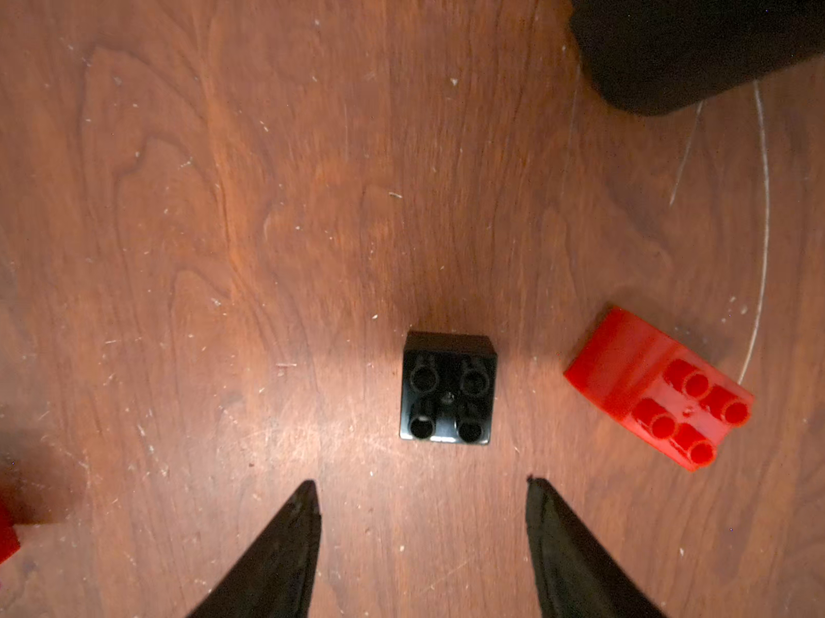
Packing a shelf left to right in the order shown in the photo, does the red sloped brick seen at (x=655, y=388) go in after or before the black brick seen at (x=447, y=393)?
after
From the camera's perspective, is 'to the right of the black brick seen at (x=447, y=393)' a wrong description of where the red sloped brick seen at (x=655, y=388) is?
no
